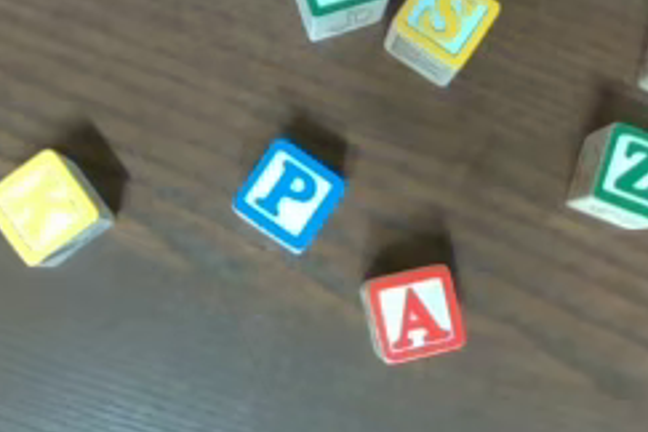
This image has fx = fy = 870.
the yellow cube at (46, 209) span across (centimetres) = 3
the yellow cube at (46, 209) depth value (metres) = 0.30
